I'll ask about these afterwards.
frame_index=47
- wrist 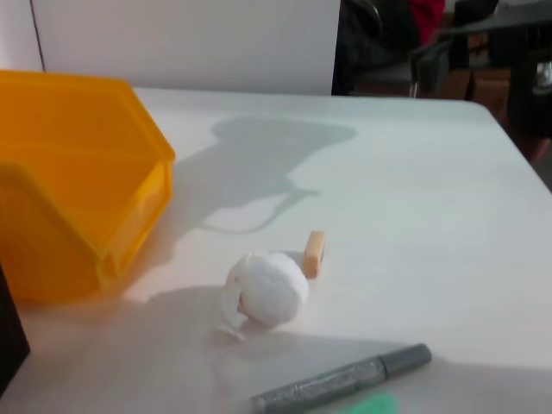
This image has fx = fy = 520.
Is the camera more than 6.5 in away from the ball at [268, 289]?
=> yes
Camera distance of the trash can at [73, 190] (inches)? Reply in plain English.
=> Its depth is about 16.7 in.
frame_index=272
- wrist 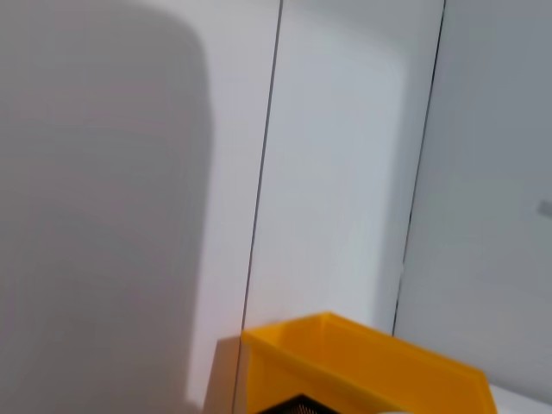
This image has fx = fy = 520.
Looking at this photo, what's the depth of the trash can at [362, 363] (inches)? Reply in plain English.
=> Its depth is about 21.5 in.
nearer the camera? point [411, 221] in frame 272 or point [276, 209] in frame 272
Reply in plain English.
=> Point [276, 209] in frame 272 is the nearer one.
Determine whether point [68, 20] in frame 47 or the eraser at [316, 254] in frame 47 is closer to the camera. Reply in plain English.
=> The eraser at [316, 254] in frame 47 is closer to the camera.
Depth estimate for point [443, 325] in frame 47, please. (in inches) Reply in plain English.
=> Its depth is about 13.5 in.
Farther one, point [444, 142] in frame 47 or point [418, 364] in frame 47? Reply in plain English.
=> Farther: point [444, 142] in frame 47
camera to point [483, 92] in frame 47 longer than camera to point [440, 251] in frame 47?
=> yes
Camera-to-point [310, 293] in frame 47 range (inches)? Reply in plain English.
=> Around 14.4 in.
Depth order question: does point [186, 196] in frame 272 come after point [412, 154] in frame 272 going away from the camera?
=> no
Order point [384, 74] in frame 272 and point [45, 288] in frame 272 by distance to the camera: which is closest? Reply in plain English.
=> Going with point [45, 288] in frame 272.
